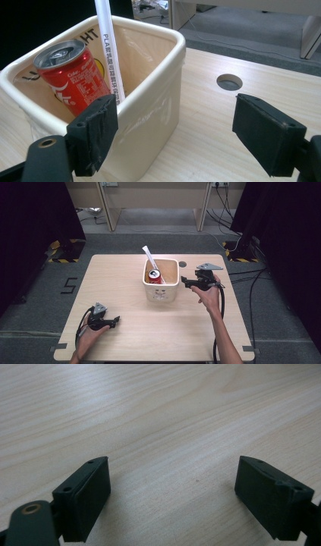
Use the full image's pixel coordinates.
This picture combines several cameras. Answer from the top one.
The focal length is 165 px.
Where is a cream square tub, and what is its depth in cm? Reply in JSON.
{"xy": [151, 99], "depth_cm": 15.1}
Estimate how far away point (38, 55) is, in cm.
17.4
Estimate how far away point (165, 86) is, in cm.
16.6
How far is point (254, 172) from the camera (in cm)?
21.6
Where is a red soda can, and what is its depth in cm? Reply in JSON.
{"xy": [71, 80], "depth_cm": 16.7}
